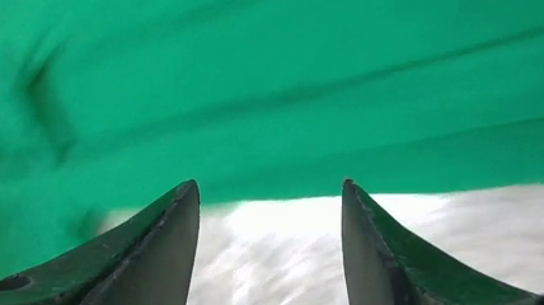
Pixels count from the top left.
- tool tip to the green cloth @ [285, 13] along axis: 13.5 centimeters
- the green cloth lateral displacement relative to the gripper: 0.4 centimeters right
